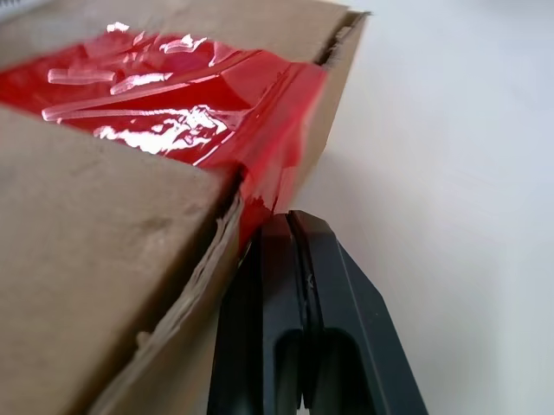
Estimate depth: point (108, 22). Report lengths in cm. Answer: 11.1 cm.
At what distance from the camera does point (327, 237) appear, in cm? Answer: 7.2 cm.
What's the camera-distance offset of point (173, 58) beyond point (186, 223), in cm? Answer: 3.9 cm.
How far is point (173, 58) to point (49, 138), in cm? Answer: 4.4 cm.
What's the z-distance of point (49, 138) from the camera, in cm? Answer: 7.3 cm.
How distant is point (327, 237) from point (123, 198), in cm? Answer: 4.1 cm.
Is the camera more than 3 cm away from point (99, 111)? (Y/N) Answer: Y.
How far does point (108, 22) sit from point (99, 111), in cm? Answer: 5.2 cm.
